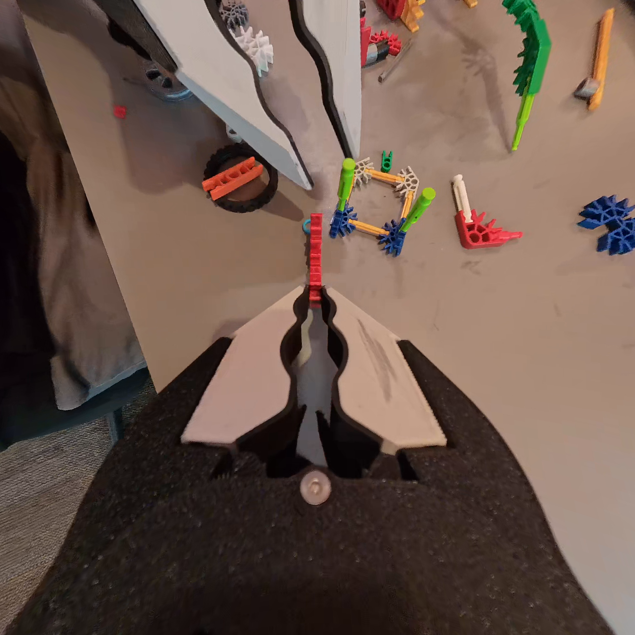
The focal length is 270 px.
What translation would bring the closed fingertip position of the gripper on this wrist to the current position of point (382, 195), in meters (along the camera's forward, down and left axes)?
(0.019, -0.063, -0.041)

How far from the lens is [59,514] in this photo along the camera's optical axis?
76.5 centimetres

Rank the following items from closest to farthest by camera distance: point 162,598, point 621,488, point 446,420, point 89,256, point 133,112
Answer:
point 162,598 → point 446,420 → point 621,488 → point 133,112 → point 89,256

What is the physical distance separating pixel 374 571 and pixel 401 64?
0.270 meters

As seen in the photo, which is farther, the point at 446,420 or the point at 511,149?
the point at 511,149

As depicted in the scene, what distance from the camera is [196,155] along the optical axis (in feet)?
0.567

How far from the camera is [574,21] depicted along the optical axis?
200mm

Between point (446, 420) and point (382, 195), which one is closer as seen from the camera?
point (446, 420)

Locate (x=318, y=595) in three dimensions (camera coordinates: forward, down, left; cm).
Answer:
(3.9, 4.1, 0.0)

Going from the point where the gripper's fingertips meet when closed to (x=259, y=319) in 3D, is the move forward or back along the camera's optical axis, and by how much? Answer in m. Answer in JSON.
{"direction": "back", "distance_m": 0.047}

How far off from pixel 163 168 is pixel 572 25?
1.034ft

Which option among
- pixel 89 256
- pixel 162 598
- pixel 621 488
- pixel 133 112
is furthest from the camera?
pixel 89 256

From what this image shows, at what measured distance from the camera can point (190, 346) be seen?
0.151 m

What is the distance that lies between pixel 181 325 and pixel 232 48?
0.411 feet

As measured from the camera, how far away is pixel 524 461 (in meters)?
0.144

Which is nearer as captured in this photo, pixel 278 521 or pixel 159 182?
pixel 278 521

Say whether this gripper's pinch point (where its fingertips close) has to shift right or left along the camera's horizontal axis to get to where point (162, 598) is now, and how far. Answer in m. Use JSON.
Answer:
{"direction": "left", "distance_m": 0.023}

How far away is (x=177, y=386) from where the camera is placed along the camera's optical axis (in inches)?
3.02

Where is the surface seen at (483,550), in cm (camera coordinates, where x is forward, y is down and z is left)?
(4.4, 3.8, -2.7)

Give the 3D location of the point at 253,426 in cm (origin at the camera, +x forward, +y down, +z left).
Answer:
(6.6, 2.7, 1.6)

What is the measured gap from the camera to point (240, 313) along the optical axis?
0.510ft

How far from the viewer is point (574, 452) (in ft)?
0.476

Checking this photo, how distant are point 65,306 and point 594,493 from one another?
39.6 cm

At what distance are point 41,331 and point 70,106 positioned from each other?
0.588 ft

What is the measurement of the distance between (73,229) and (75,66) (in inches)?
4.63

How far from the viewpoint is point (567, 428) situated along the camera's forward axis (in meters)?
0.147

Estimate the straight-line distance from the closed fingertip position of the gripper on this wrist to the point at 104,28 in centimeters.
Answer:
24.4
